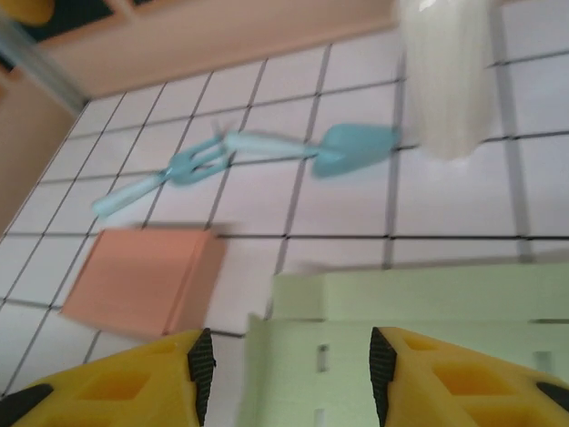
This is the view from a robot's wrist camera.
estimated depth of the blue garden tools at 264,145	16.0 in
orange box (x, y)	147,279
